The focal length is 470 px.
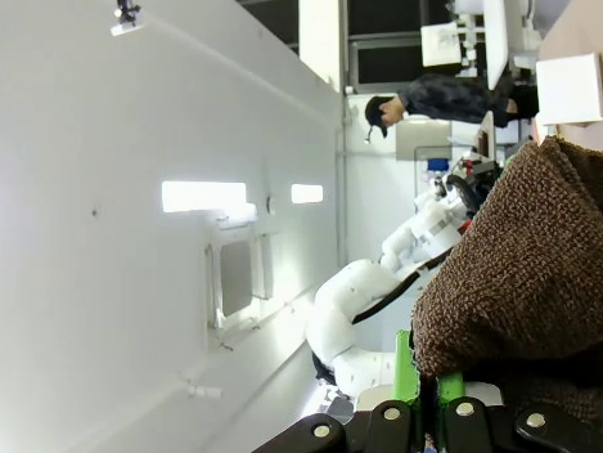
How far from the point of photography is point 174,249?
8.945 feet

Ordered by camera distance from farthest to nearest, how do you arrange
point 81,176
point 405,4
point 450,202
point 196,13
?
point 405,4 → point 196,13 → point 81,176 → point 450,202

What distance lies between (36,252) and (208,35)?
2.02m

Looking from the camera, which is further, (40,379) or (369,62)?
(369,62)

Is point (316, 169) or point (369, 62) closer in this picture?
point (316, 169)

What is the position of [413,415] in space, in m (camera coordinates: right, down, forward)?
(0.026, 0.045, 0.104)

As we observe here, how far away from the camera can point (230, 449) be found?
10.410ft

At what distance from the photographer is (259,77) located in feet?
12.82

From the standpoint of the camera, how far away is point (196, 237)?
9.702 feet

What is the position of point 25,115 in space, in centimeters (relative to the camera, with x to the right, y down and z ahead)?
(-113.6, -44.5, 165.7)

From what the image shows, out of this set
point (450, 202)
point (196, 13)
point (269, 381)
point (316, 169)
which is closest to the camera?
point (450, 202)

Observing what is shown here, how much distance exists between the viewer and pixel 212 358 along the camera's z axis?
10.070 ft

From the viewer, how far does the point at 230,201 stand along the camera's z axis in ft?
11.11

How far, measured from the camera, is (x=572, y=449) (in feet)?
0.25

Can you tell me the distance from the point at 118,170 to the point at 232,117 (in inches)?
53.24

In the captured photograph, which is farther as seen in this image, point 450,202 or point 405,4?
point 405,4

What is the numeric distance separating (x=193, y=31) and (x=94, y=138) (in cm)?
121.7

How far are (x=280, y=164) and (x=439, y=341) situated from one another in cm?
429.5

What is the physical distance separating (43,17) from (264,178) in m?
2.51

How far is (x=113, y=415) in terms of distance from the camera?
209.2cm

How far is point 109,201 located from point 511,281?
2.31 m

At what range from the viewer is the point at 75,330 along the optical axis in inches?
75.32

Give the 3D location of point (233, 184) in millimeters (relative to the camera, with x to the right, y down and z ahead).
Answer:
(-510, -310, 3464)
